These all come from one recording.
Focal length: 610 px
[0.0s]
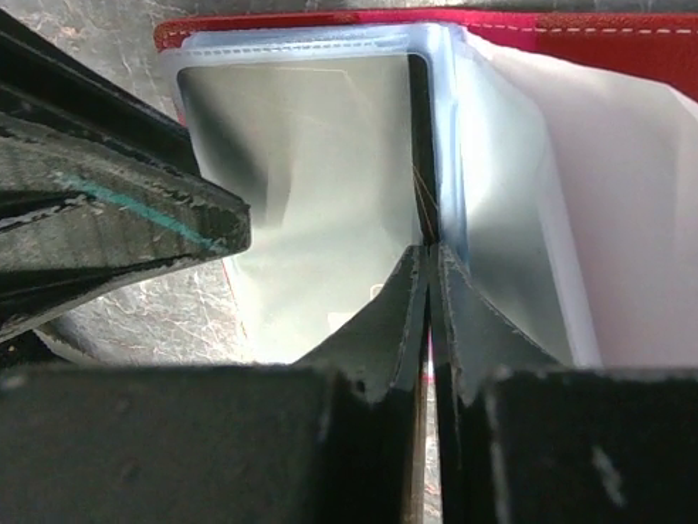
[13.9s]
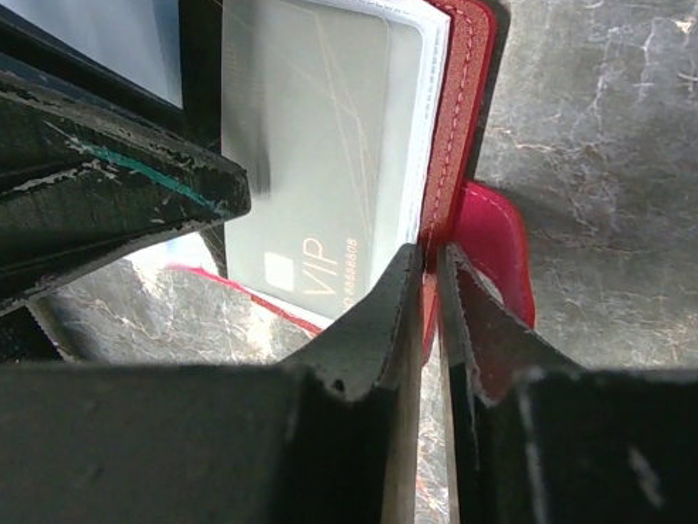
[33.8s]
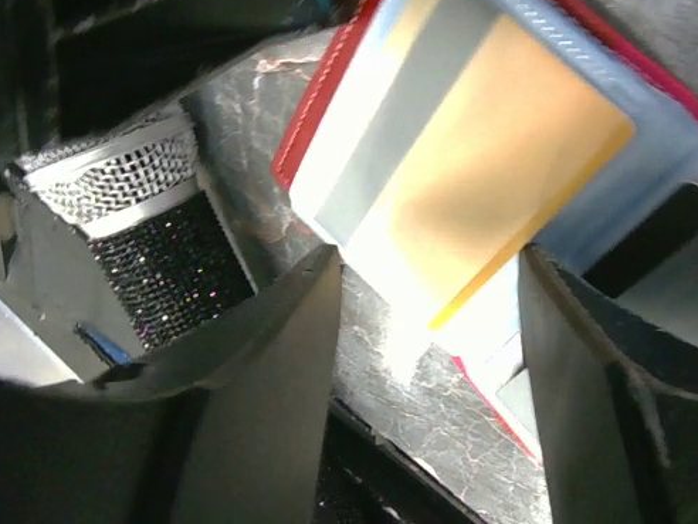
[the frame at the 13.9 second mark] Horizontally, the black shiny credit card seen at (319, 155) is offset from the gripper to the left.
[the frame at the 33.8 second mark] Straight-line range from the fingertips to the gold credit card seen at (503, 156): 1.2 in.
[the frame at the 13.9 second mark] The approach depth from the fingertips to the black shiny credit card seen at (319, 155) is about 0.8 in.
